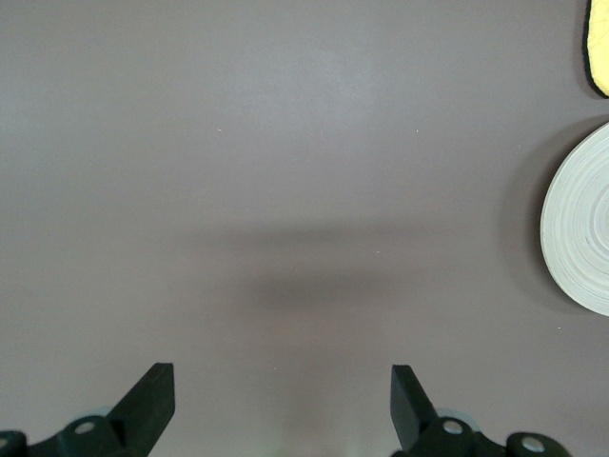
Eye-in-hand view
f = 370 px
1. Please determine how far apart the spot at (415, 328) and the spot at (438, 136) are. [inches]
11.5 inches
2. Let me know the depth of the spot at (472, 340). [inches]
22.8 inches
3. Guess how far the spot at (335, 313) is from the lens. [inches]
22.6 inches
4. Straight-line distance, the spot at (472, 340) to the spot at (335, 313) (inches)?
8.7 inches
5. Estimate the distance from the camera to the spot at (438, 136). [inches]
20.2 inches
